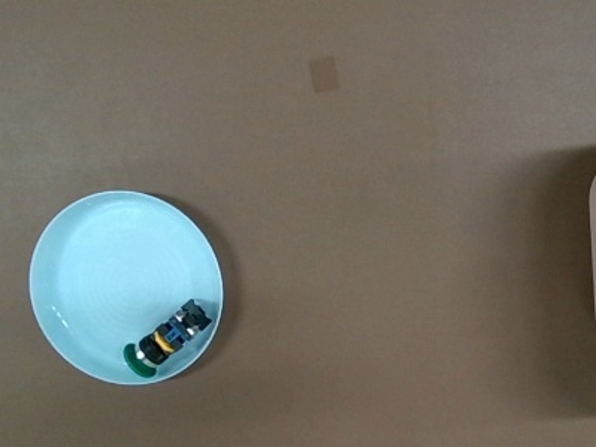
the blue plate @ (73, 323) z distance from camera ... 0.585 meters.
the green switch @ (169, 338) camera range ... 0.534 meters.
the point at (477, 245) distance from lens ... 0.526 meters.
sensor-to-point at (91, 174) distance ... 0.576 meters.
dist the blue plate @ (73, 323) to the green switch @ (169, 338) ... 0.115 meters.
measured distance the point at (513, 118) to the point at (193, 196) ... 0.304 meters.
